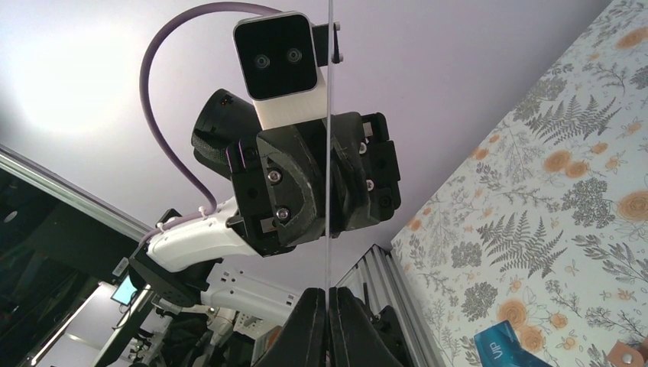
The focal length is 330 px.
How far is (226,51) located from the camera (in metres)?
0.635

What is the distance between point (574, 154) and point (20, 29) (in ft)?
3.182

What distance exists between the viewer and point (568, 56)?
0.623m

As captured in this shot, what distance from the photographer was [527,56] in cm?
67.6

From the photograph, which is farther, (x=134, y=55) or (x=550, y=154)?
(x=134, y=55)

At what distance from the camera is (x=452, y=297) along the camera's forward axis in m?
0.529

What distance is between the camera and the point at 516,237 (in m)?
0.492

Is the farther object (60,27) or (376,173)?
(60,27)

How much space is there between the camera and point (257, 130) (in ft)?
0.867

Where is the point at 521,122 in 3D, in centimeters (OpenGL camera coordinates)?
(38.0, 12.3, -63.1)

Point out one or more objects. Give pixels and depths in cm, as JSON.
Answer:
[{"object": "blue card marked VIP", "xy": [500, 348], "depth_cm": 41.1}]

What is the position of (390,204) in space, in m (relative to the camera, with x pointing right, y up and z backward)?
(0.040, -0.011, -0.203)

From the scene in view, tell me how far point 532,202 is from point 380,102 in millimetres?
344

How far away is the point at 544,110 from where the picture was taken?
0.598m

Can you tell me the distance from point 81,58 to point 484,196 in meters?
0.806

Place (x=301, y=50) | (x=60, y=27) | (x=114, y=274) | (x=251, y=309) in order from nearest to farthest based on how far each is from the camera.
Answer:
(x=301, y=50)
(x=251, y=309)
(x=60, y=27)
(x=114, y=274)

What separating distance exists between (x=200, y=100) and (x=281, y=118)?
0.542 meters

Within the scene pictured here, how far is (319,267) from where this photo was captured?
0.841 metres
